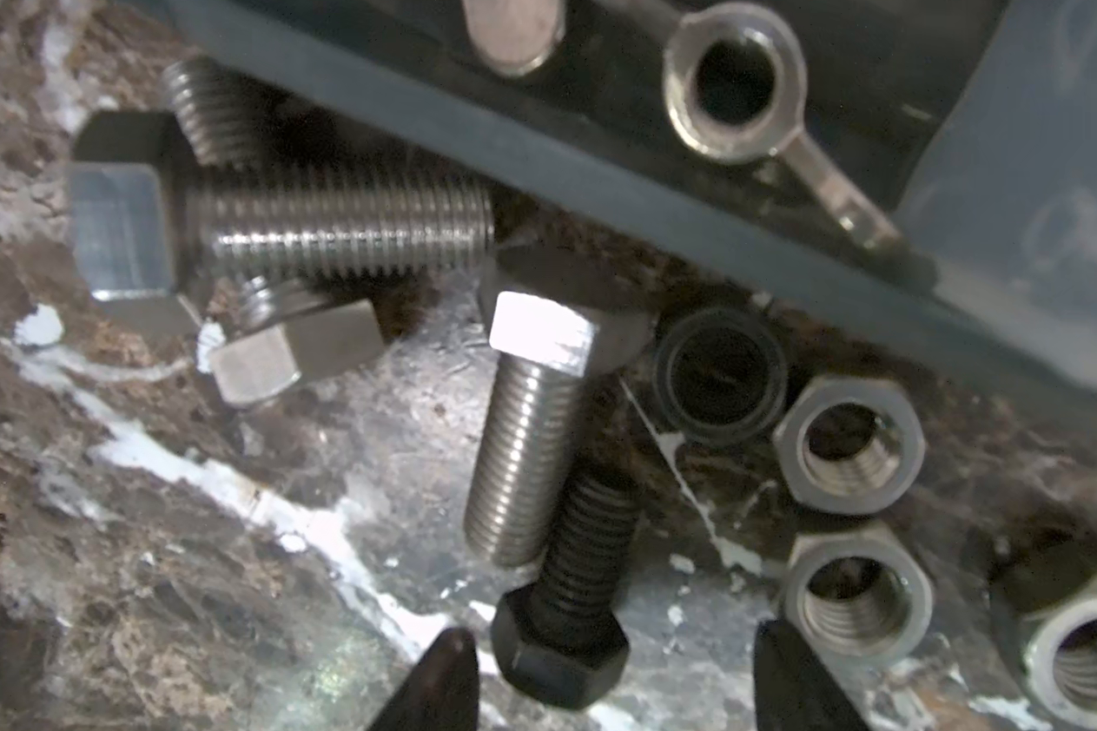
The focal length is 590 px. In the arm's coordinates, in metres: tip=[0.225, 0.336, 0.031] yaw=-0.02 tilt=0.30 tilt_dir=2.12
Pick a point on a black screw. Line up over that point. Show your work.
Black screw: pixel (577, 589)
Where the gripper would land: (615, 638)
Gap right in the picture ≈ -0.006 m
Gap up in the picture ≈ 0.007 m
Picture right, in the arm's axes = (cos(yaw), sin(yaw)) = (cos(-0.02), sin(-0.02)) = (1.000, -0.020)
Picture up, in the arm's axes = (-sin(yaw), cos(yaw)) = (0.020, 1.000)
Move = gap right × picture right + gap up × picture up = -0.006 × (1.000, -0.020) + 0.007 × (0.020, 1.000) = (-0.006, 0.007) m
Target = tip + move = (0.225, 0.336) + (-0.006, 0.007) = (0.219, 0.343) m
Distance to move = √((-0.006)² + 0.007²) = 0.009 m
Already lined up (within 0.02 m)? 0.009 < 0.02, so yes
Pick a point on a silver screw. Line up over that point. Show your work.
Silver screw: pixel (533, 437)
Where the gripper would land: (615, 638)
Gap right in the picture ≈ -0.013 m
Gap up in the picture ≈ 0.033 m
Picture right, in the arm's axes = (cos(yaw), sin(yaw)) = (cos(-0.02), sin(-0.02)) = (1.000, -0.020)
Picture up, in the arm's axes = (-sin(yaw), cos(yaw)) = (0.020, 1.000)
Move = gap right × picture right + gap up × picture up = -0.013 × (1.000, -0.020) + 0.033 × (0.020, 1.000) = (-0.012, 0.033) m
Target = tip + move = (0.225, 0.336) + (-0.012, 0.033) = (0.213, 0.369) m
Distance to move = √((-0.012)² + 0.033²) = 0.035 m
Already lined up (within 0.02 m)? 0.035 ≥ 0.02, so no
